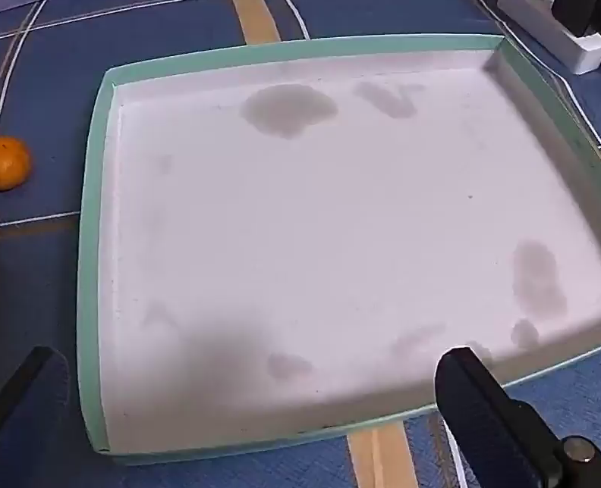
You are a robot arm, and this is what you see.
Determine the distance from pixel x=259, y=195 to the shallow teal-rimmed box at pixel x=92, y=232. Use centimeters.
About 9.2 centimeters, straight-line.
Guess how far the shallow teal-rimmed box at pixel x=92, y=232 is from the lens. Use centimeters.
21.0 centimeters, roughly.
Which is farther out, pixel x=268, y=176 or pixel x=377, y=67?
Looks like pixel x=377, y=67.
Which sits further from the lens, pixel x=1, y=103 or pixel x=100, y=384?
Pixel x=1, y=103, I'd say.
What distance separates pixel x=254, y=111 from pixel x=1, y=103 in centimeters?
Approximately 19.9 centimeters.
